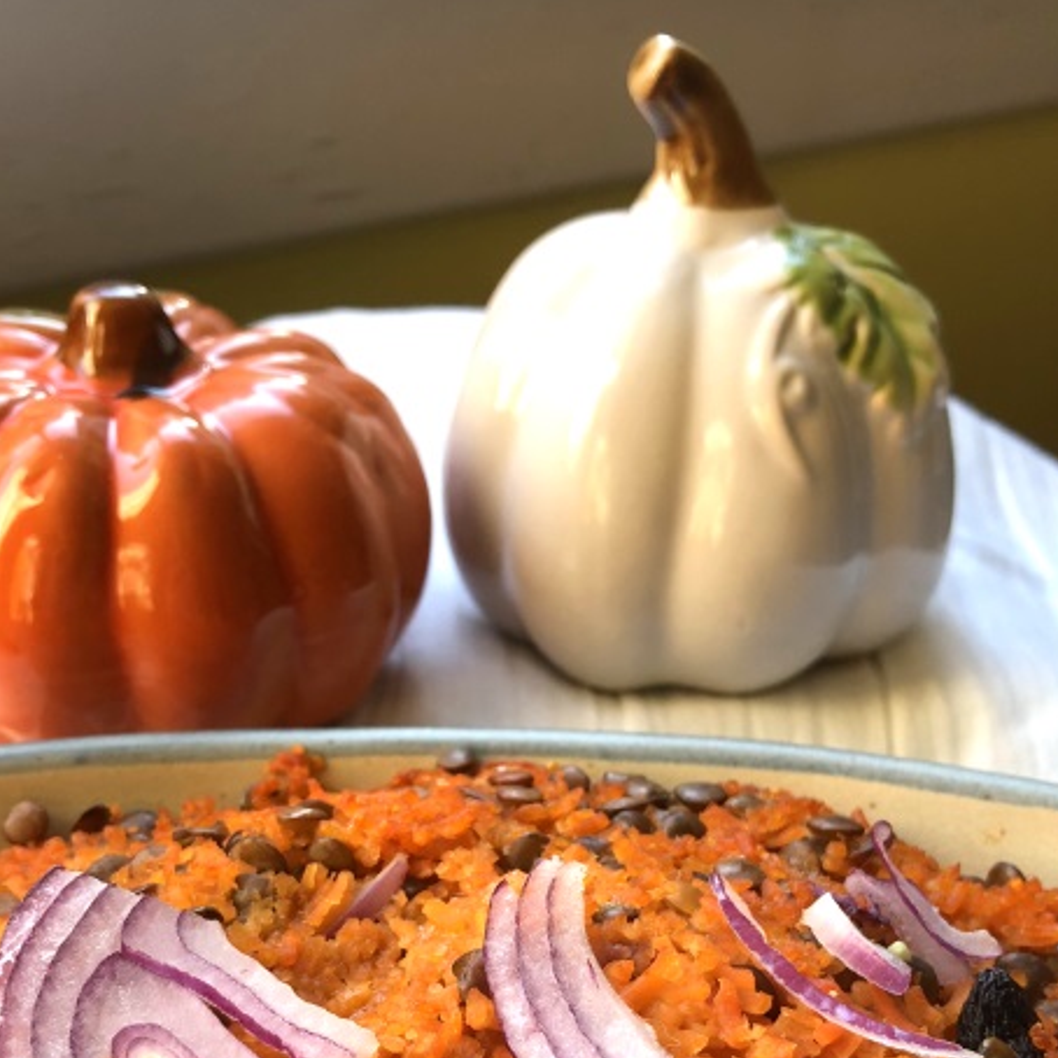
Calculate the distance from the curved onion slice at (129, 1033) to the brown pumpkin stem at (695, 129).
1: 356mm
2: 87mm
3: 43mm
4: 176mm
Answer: 4
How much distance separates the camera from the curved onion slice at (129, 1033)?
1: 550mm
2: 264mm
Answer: 2
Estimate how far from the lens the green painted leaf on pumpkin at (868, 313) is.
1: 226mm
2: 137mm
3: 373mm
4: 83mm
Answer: 3
